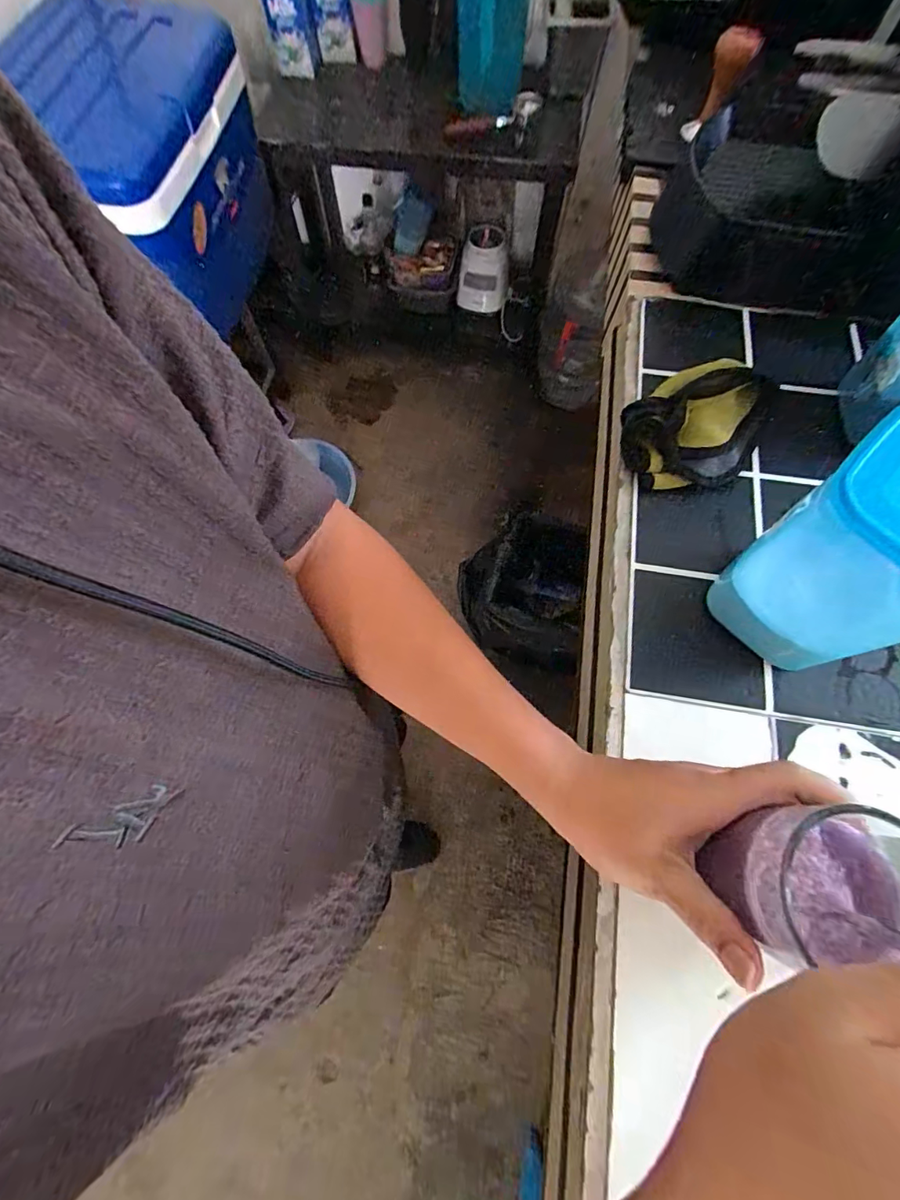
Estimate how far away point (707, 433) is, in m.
0.377
